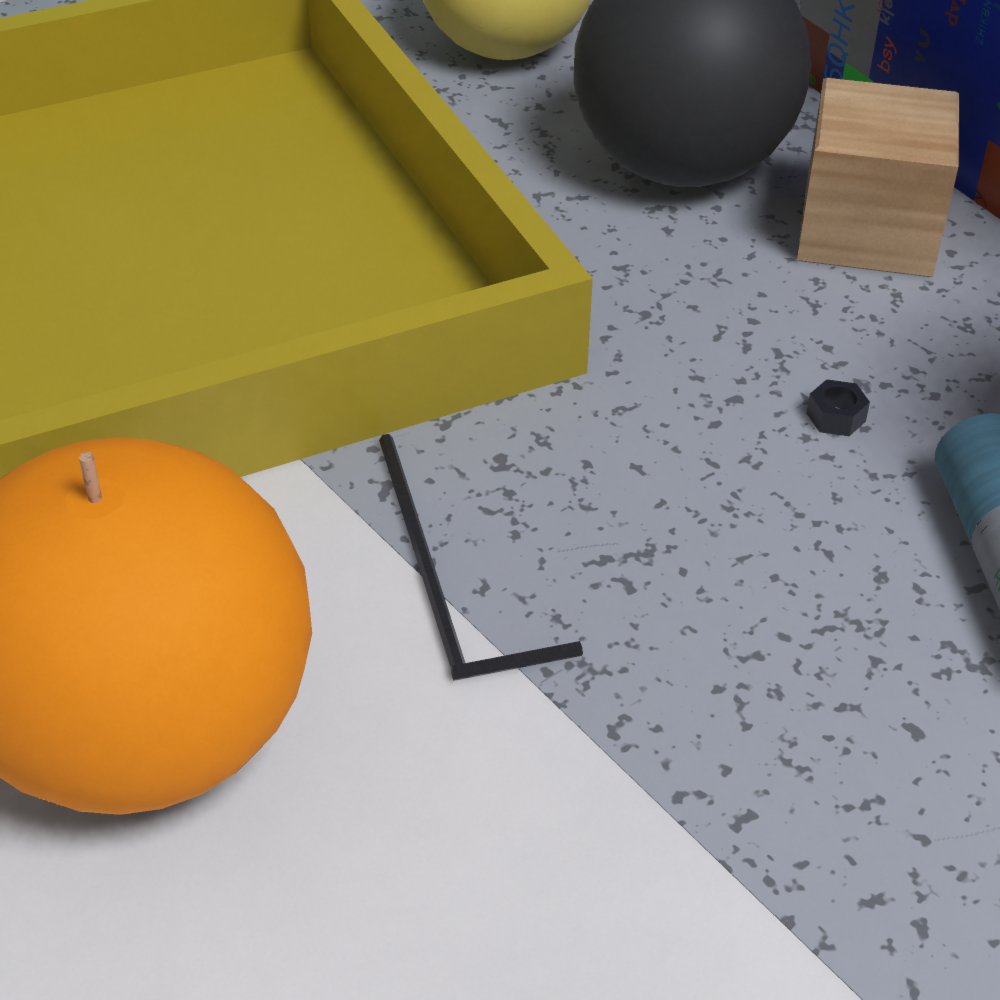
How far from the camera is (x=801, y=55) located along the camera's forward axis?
467mm

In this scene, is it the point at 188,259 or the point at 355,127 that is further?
the point at 355,127

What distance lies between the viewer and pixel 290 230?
479mm

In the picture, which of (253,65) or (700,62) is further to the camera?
(253,65)

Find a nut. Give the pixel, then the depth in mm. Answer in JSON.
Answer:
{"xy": [837, 399], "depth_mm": 429}

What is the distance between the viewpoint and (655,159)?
472mm

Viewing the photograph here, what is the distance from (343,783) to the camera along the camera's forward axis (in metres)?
0.347

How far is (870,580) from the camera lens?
15.29 inches

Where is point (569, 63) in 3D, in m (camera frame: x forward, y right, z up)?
(0.551, 0.022, 0.140)

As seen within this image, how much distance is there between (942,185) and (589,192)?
4.05 inches

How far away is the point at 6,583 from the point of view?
30.1 cm

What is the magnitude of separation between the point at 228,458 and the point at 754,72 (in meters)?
0.175

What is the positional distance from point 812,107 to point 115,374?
0.776ft

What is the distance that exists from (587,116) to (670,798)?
21.7 centimetres

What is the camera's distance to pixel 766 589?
38.6cm

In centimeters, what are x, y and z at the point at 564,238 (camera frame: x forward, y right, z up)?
(48.2, 1.8, 7.3)

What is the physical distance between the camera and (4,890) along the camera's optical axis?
0.328 m
